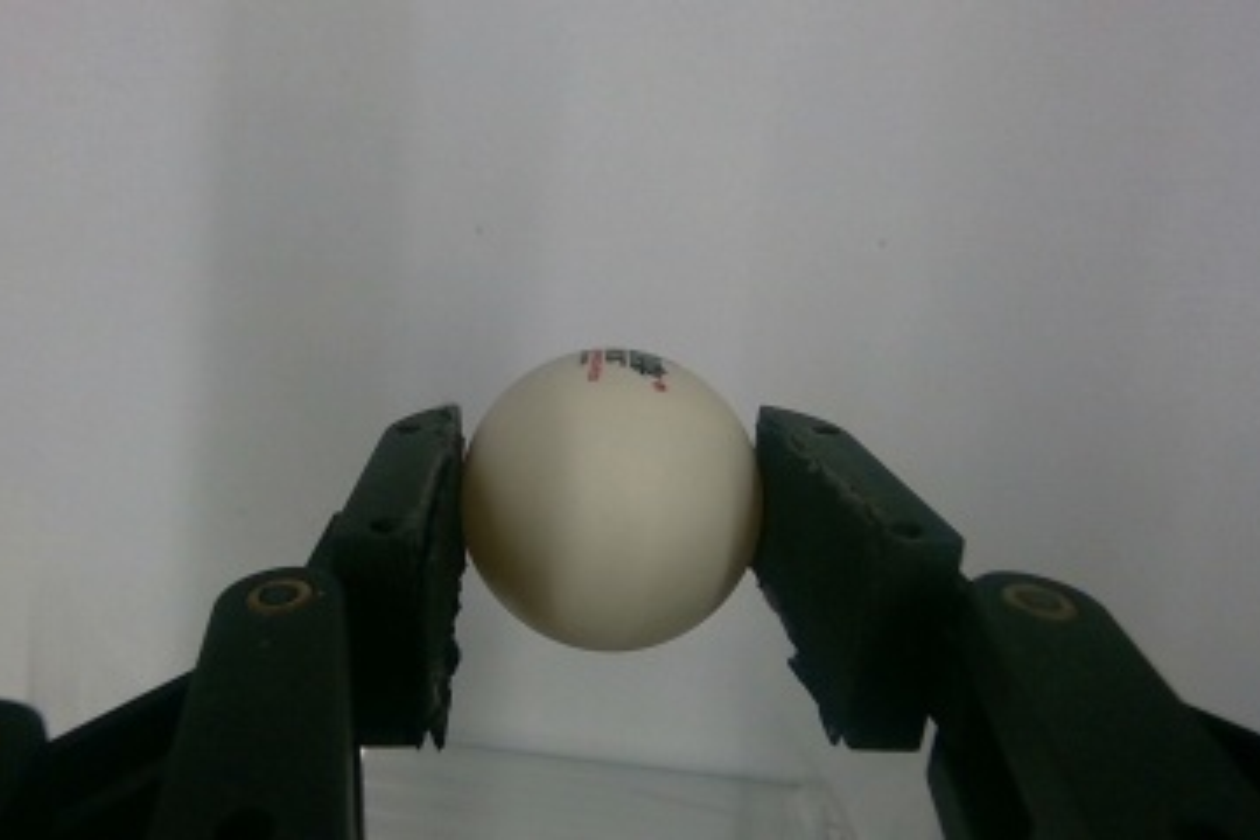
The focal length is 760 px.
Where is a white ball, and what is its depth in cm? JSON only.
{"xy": [610, 474], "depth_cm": 7.6}
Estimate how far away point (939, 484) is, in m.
0.240
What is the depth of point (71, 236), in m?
0.271
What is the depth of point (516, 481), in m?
0.080
